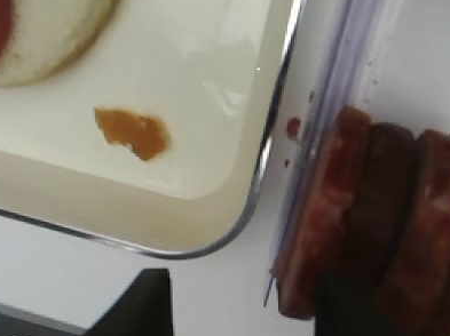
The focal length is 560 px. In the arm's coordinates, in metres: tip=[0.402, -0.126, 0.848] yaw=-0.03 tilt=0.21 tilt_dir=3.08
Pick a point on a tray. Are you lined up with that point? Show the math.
Tray: at (191, 48)
Going straight down, the gripper lands at: (290, 173)
Offset right in the image: about -0.033 m
Offset up in the image: about 0.042 m
Image right, in the arm's axes = (cos(yaw), sin(yaw)) = (cos(-0.03), sin(-0.03)) = (1.000, -0.030)
Image up, in the arm's axes = (-sin(yaw), cos(yaw)) = (0.030, 1.000)
Move = offset right * image right + offset up * image up = -0.033 * (1.000, -0.030) + 0.042 * (0.030, 1.000) = (-0.032, 0.043) m
New position = tip + move = (0.402, -0.126) + (-0.032, 0.043) = (0.370, -0.083) m
Distance to move = sqrt((-0.032)^2 + 0.043^2) = 0.054 m
Lined up (within 0.02 m)? 0.054 >= 0.02, so no
